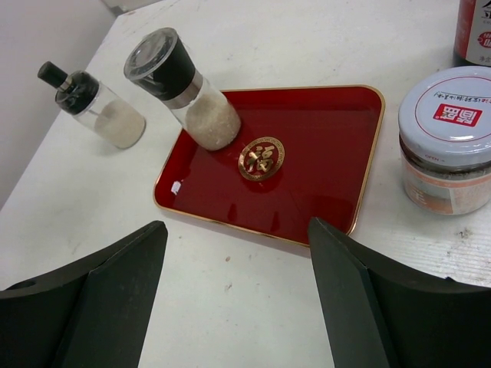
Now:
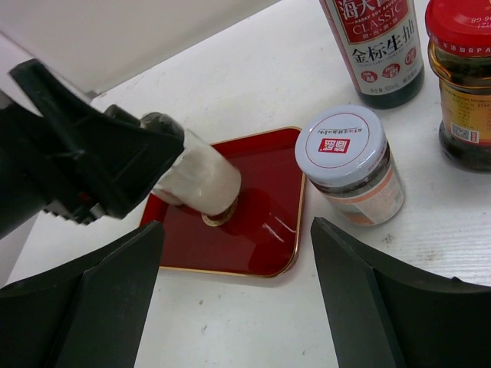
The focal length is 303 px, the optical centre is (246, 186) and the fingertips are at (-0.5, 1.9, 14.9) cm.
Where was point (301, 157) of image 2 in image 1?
[406, 120]
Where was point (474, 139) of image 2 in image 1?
out of view
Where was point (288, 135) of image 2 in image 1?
[359, 95]
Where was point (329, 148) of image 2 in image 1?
[449, 117]
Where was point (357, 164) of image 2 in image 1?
[487, 144]
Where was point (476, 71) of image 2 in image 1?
out of view
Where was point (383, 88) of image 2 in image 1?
out of view
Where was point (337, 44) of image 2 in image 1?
out of view
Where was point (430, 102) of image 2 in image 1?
out of view
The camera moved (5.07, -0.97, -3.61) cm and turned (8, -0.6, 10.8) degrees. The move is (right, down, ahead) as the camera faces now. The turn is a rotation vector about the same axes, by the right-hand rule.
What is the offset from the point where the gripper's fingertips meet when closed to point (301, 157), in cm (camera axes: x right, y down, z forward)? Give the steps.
In image 1: (406, 120)
Lens distortion: small
Without the rotation = (406, 120) rotated by (-8, 0.6, -10.8) degrees = (395, 135)
Parallax in x = 395 − 301 = 94 px
Pixels from centre = 395 − 246 = 149 px
Depth = (focal length × move right − pixels from centre × move ahead) / parallax = (303 × 5.07 − 149 × (-3.61)) / 94 = (1536.21 − (-537.89)) / 94 = 2074.1 / 94 = 22.1 cm
Right of the camera = (x − centre x) × depth / focal length = (301 − 246) × 22.1 / 303 = 4.0 cm
Down from the camera = (y − centre y) × depth / focal length = (157 − 186) × 22.1 / 303 = -2.1 cm
From the fingertips = (right, down, depth) − fingertips = (4.0, -2.1, 22.1) − (-0.5, 1.9, 14.9) = (4.5, -4.0, 7.2) cm
Would the fingertips close on that exact spot? no
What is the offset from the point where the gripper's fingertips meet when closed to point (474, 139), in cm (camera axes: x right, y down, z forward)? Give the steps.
In image 1: out of view, so can't triangulate
Estimated depth ≈ 20.1 cm
Right of the camera ≈ 15.4 cm
Down from the camera ≈ -3.2 cm
From the fingertips = (right, down, depth) − fingertips = (15.4, -3.2, 20.1) − (-0.5, 1.9, 14.9) = (15.9, -5.1, 5.2) cm
Would the fingertips close on that exact spot? no
